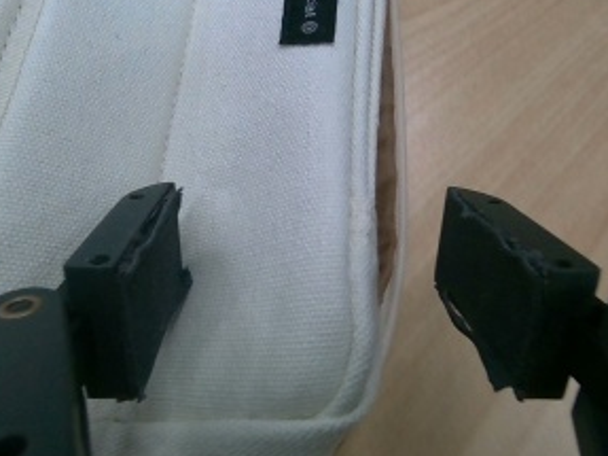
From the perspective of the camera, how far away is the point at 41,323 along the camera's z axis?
65 millimetres

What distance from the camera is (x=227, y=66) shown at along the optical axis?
0.457ft

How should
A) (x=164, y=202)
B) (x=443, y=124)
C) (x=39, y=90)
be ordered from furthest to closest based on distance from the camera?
1. (x=443, y=124)
2. (x=39, y=90)
3. (x=164, y=202)

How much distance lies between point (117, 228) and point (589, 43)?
0.17 m

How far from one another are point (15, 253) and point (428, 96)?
12.9cm

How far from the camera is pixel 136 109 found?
0.13 meters

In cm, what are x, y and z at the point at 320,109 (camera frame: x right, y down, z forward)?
(0.4, -3.2, 12.5)

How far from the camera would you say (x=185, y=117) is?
0.439 feet

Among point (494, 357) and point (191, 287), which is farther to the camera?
point (191, 287)

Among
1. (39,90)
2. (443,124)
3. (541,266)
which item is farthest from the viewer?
(443,124)

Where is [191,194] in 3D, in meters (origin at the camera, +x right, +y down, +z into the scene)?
(-0.030, -0.009, 0.121)

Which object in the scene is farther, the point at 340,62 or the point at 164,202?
the point at 340,62

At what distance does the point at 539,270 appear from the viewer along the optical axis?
7.2 cm

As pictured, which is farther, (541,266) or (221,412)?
(221,412)

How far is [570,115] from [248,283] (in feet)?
0.41

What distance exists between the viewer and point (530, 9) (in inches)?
6.81

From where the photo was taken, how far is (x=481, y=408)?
0.12 metres

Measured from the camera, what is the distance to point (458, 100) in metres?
0.15

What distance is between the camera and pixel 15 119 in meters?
0.12

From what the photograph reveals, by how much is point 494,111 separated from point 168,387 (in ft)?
0.43

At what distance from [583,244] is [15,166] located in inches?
6.22

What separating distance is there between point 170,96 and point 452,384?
11.4cm

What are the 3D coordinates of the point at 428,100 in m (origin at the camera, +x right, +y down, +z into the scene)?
(0.041, -0.042, 0.153)
